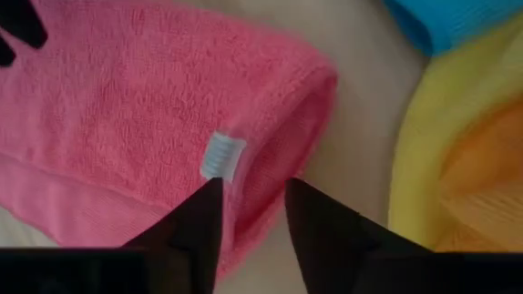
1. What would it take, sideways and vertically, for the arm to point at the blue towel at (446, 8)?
Right: 6.9 cm / up: 6.5 cm
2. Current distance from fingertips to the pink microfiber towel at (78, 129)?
About 13.8 cm
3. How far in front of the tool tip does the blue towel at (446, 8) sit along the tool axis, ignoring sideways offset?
About 2.3 cm
